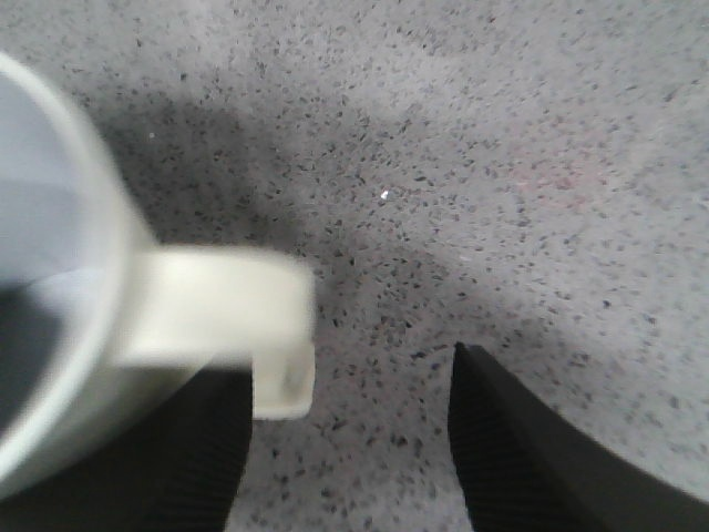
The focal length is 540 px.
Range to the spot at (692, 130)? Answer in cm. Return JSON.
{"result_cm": 21.0}
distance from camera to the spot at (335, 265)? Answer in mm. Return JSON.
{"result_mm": 183}
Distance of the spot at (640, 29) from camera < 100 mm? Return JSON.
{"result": false}
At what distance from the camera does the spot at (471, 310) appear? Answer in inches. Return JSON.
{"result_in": 7.0}
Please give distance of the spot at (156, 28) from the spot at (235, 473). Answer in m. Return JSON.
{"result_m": 0.190}
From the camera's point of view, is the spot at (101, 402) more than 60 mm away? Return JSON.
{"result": true}
